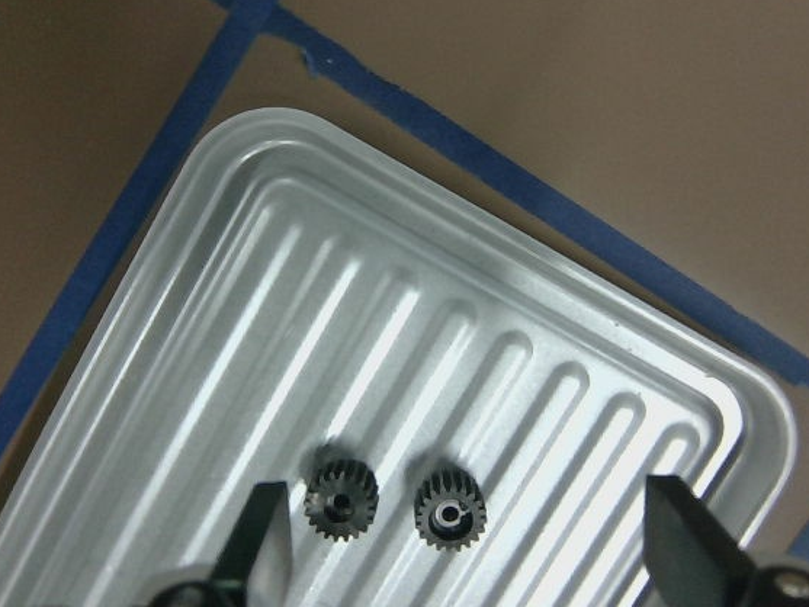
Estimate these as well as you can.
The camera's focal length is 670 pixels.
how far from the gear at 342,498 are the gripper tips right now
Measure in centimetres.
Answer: The fingertips are 5.7 centimetres from the gear at 342,498.
